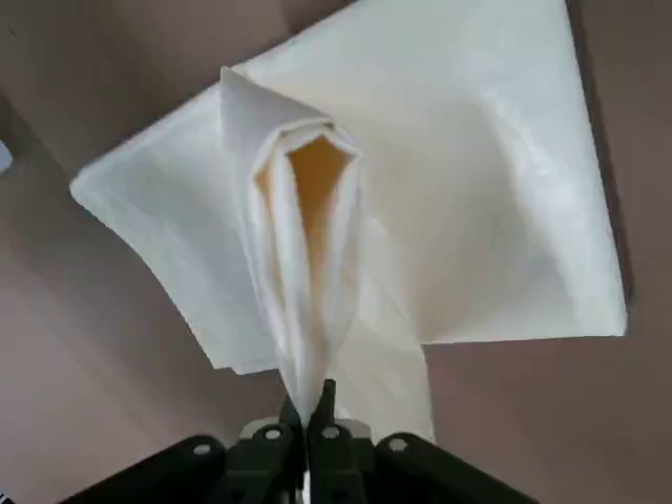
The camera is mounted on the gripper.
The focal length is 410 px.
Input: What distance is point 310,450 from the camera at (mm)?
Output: 104 millimetres
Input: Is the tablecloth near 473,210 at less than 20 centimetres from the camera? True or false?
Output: false
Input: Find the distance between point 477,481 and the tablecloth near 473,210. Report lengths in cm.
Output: 20.3 centimetres
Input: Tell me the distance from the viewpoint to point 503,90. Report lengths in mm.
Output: 226 millimetres
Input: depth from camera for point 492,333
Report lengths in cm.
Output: 30.8 centimetres
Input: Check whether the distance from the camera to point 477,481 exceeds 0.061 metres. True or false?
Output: true
